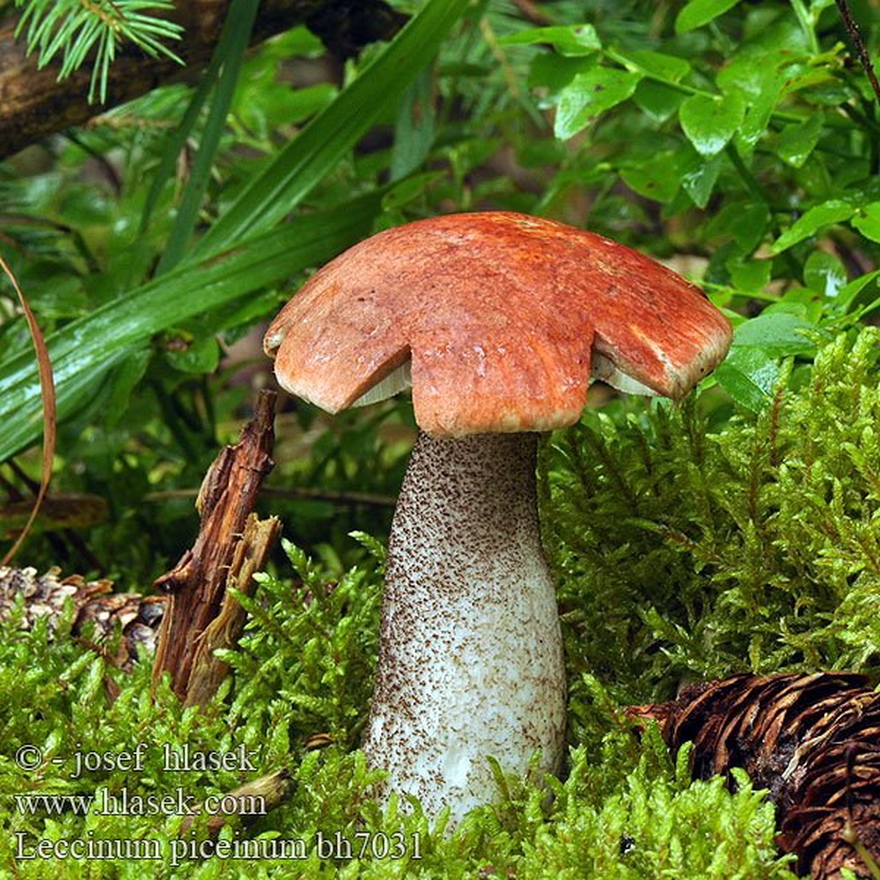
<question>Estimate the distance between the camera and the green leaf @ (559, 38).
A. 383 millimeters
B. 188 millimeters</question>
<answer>A. 383 millimeters</answer>
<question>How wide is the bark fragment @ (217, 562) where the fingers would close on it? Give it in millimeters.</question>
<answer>18 millimeters.</answer>
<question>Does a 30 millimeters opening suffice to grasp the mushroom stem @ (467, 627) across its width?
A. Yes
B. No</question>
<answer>B. No</answer>
